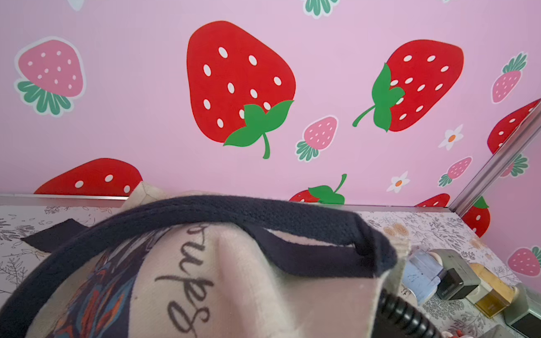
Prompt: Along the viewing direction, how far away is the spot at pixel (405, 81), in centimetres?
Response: 49.8 centimetres

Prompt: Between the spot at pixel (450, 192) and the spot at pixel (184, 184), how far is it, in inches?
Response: 26.6 inches

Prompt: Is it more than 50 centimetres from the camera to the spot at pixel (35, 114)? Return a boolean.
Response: false

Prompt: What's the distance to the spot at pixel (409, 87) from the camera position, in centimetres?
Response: 50.6 centimetres

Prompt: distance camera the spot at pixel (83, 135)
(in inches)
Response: 16.2 inches

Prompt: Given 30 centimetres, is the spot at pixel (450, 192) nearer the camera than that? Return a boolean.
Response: false

